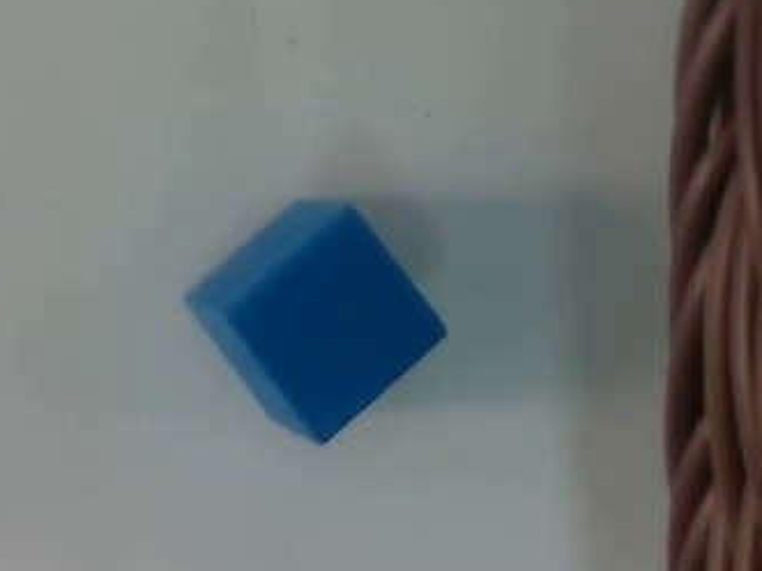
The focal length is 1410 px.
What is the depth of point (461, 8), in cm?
27.1
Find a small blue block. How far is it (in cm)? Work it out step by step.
Pixel: (314, 318)
Edges: (253, 237), (380, 395)
Apparent span = √((380 - 253)² + (395 - 237)²) = 203 px
True span ≈ 3.7 cm
Depth = focal length · true span / apparent span = 1410 · 3.7 / 203 = 25.7 cm
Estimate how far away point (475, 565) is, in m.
0.28
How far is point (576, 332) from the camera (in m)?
0.28
